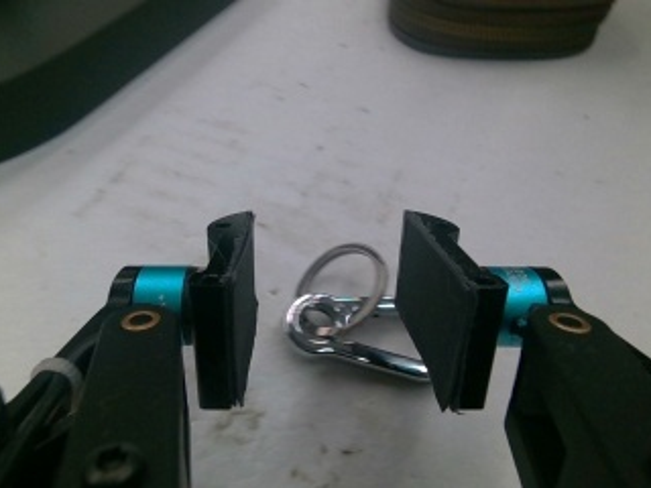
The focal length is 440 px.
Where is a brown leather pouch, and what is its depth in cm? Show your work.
Pixel: (505, 29)
Edge pixels: (393, 29), (597, 29)
Size in pixels = 597 - 393 = 204 px
Actual size ≈ 9.8 cm
Distance = focal length × actual size / size in pixels = 440 × 9.8 / 204 = 21.1 cm
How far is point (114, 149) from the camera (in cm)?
18.2
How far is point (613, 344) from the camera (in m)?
0.06
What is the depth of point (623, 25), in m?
0.24
